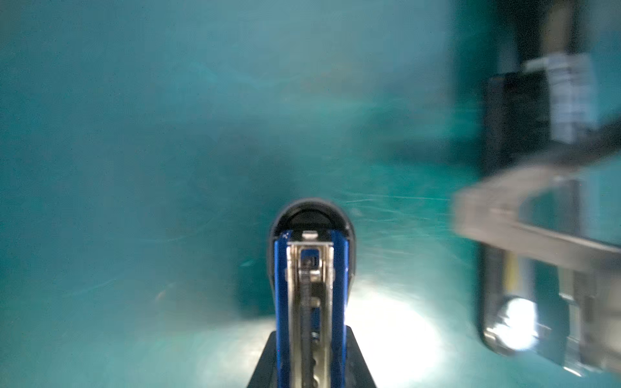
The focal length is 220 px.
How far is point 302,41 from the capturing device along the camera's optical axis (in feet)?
0.370

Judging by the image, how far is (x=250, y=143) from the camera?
0.113m

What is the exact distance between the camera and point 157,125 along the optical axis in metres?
0.107

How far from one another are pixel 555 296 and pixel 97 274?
9.05 inches

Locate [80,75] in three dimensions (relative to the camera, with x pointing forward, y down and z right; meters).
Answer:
(0.102, -0.058, -0.107)

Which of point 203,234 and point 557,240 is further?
point 203,234

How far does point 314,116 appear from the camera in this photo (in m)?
0.115

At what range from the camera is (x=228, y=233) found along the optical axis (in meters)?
0.114

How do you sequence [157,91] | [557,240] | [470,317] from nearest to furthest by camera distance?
[557,240], [157,91], [470,317]

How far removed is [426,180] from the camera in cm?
12.5

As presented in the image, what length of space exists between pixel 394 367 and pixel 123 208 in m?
0.169

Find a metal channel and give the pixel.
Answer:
[310, 302]

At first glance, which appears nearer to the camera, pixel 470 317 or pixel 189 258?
pixel 189 258

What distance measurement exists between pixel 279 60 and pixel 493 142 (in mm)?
125

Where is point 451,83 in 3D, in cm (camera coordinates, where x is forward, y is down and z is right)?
(12.3, -6.6, 8.2)

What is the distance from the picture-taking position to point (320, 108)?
116 mm

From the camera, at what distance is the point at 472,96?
12.5 centimetres

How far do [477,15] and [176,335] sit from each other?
0.232 m
